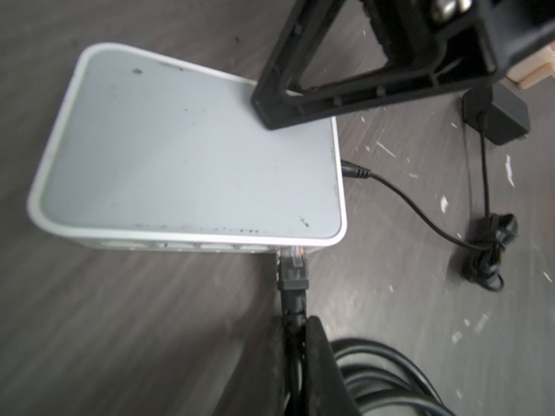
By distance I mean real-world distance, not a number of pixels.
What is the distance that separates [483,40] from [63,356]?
154 millimetres

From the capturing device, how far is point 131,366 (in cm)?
8.4

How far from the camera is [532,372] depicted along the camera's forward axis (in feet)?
0.47

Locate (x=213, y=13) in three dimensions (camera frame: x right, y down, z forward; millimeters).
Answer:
(-38, -110, 139)

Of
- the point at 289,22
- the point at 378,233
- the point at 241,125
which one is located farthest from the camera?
the point at 378,233

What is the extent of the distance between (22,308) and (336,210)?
0.11 m

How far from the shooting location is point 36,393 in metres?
0.08

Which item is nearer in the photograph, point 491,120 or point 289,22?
point 289,22

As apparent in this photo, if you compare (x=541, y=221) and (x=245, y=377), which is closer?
(x=245, y=377)

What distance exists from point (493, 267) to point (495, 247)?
0.72 inches

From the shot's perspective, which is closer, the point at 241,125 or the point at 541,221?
the point at 241,125

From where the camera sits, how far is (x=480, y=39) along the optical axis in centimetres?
6.0

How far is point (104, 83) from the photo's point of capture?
89 millimetres

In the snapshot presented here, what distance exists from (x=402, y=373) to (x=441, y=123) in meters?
0.18

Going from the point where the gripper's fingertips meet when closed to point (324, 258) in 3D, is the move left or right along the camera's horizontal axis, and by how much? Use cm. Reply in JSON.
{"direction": "right", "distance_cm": 1.9}

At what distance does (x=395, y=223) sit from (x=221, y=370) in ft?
0.38

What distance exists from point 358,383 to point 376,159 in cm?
11.7

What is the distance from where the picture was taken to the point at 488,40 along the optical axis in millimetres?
59

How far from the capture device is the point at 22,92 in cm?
9.8

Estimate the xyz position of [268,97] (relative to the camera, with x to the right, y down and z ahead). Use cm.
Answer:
(-0.3, -4.5, 10.0)

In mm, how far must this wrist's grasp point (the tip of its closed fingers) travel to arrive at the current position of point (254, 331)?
15

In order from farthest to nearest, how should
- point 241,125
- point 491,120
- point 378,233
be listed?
point 491,120
point 378,233
point 241,125

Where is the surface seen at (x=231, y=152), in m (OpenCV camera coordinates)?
(-0.018, -0.022, 0.097)

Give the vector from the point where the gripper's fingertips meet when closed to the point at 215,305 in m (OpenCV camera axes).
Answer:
(-0.030, -0.011, 0.002)

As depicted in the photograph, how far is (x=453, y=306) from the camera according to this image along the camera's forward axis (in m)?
0.14

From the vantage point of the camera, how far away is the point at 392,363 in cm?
11.3

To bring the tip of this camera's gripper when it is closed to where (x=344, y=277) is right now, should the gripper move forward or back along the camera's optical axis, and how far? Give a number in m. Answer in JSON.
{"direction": "forward", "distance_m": 0.024}
